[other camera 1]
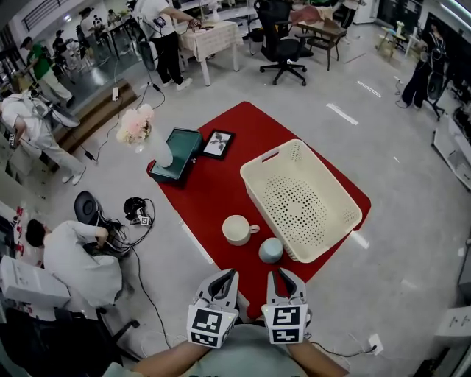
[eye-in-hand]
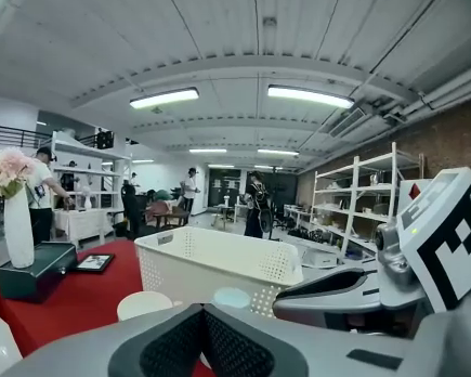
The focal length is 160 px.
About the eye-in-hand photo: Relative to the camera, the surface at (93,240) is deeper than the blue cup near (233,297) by 2.07 metres.
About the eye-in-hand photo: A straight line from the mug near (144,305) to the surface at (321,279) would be 0.23 metres long.
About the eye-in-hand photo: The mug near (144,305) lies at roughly 0.17 metres from the camera.
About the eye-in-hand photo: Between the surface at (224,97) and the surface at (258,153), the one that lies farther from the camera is the surface at (258,153).
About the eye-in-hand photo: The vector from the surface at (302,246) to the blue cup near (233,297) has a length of 3.02 metres.
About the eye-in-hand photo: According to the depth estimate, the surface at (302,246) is 2.82 metres from the camera.
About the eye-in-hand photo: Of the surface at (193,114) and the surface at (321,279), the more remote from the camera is the surface at (193,114).
